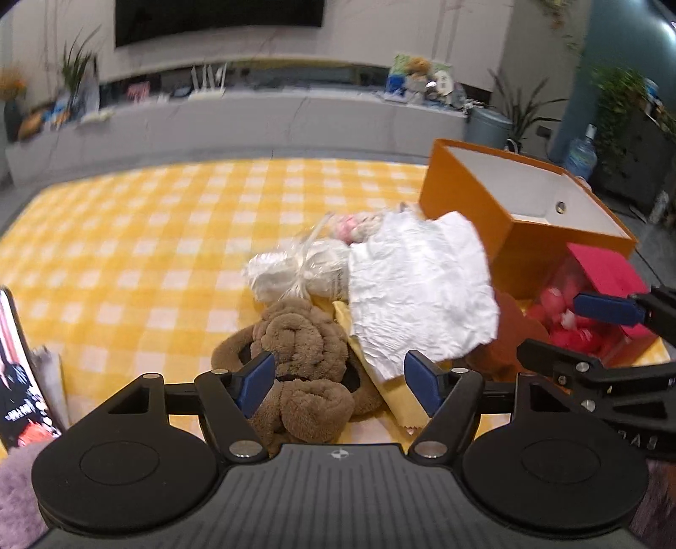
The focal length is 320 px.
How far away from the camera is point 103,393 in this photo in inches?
8.19

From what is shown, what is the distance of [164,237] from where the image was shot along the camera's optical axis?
359 mm

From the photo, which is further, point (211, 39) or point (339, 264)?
point (211, 39)

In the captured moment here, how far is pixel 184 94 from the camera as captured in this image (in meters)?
1.351

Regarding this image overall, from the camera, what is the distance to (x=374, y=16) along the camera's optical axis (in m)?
1.273

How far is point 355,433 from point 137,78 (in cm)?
211.1

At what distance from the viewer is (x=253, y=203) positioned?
1.399 feet

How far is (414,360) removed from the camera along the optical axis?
0.415ft

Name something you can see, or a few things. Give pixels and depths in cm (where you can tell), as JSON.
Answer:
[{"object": "brown plush", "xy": [304, 359], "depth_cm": 21.1}, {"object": "red-lidded clear container", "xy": [604, 270]}, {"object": "lit phone", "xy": [16, 372]}, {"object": "open orange box", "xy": [477, 202], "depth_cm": 31.1}, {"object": "yellow cloth", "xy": [397, 397], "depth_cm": 21.8}, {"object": "crinkled white cloth", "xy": [422, 295], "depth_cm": 22.7}]

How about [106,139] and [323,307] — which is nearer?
[323,307]

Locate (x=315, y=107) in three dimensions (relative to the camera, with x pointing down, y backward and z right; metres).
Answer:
(-0.905, -1.452, -0.106)

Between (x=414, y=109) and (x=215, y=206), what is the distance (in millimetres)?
1494

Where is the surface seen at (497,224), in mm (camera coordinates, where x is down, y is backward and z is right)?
(-57, -279, 158)

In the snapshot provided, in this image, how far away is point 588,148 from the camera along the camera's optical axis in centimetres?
171.1

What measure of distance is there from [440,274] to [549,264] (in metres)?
0.178

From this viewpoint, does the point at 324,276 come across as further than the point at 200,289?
No

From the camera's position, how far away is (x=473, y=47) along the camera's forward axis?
140.9cm

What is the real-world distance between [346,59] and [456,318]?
5.907ft
